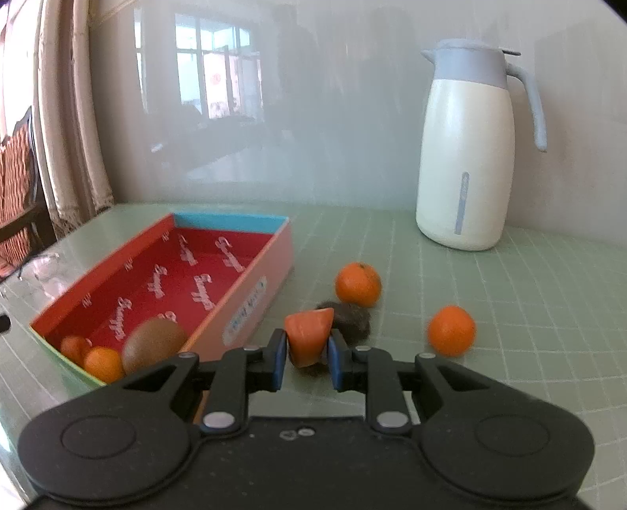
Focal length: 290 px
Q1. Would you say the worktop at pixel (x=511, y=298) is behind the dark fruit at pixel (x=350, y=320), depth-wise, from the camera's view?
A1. yes

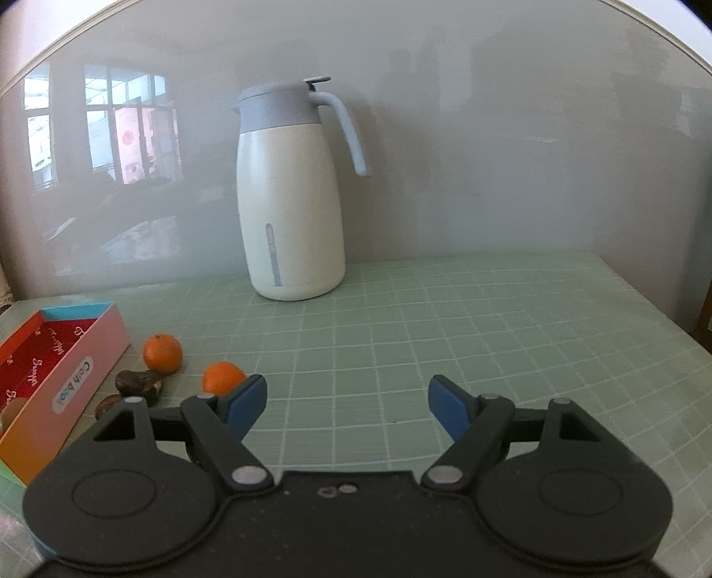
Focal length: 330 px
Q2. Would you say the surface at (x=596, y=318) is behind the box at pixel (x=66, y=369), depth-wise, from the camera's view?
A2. yes

